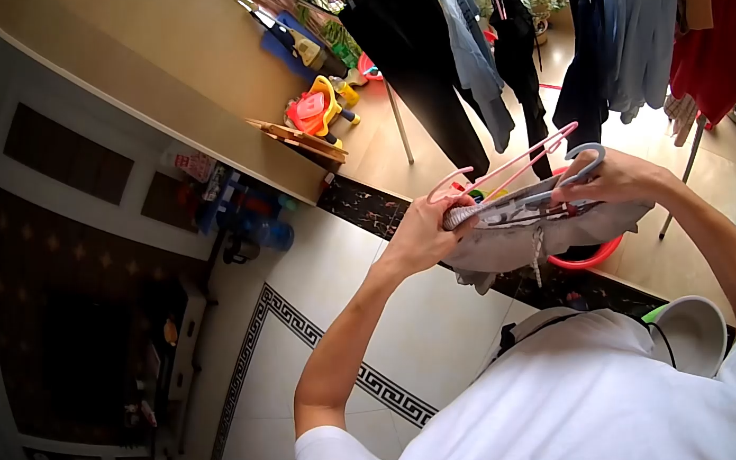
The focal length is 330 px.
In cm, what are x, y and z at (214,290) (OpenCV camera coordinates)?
(-139.3, 55.1, 266.9)

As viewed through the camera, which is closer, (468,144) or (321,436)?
(321,436)

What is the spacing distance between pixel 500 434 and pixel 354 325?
0.20 metres

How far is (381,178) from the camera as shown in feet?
6.38

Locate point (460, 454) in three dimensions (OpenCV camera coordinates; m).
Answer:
(0.077, 0.212, 0.242)

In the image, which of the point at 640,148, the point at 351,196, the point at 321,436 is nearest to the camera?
the point at 321,436

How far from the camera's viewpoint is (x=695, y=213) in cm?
20.0

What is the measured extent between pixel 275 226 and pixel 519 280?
1.62m

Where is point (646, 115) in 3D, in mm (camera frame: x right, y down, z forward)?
(1544, -624, 1231)

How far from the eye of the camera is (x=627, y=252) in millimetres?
1095

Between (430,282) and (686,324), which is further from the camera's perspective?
(430,282)

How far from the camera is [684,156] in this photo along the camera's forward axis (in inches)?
40.33

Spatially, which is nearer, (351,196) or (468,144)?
(468,144)

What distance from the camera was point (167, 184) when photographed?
88.01 inches

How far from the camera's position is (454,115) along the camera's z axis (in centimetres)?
110.7

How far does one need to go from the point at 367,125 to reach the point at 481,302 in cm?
135.1

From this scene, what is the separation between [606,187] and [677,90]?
535mm

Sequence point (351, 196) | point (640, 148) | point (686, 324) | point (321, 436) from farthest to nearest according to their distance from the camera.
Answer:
point (351, 196), point (640, 148), point (686, 324), point (321, 436)

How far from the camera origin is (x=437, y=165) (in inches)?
73.58

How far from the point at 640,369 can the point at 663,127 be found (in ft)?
5.71

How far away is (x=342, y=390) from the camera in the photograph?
36.9cm

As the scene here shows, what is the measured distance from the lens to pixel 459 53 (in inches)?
22.99

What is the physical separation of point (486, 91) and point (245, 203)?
78.49 inches
